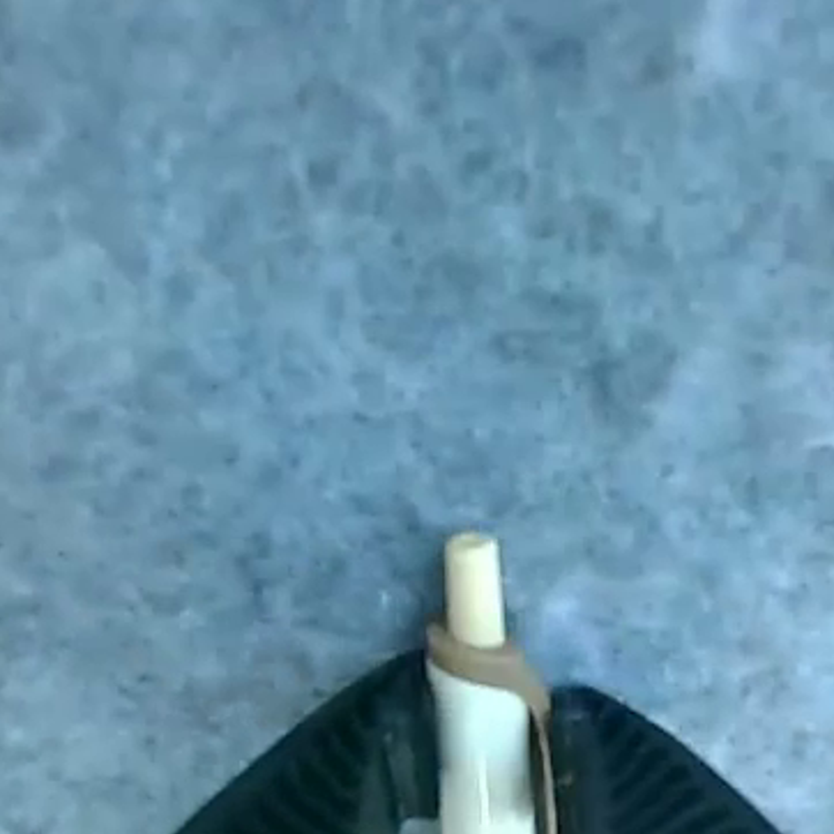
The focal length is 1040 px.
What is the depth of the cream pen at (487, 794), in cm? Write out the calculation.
Real span ≈ 1.2 cm
Endpoints: (442, 798), (552, 789)
Apparent span = √((552 - 442)² + (798 - 789)²) = 110 px
Depth = focal length · real span / apparent span = 1040 · 1.2 / 110 = 11.3 cm
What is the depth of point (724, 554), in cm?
10.9
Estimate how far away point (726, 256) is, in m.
0.097
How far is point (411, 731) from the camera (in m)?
0.108
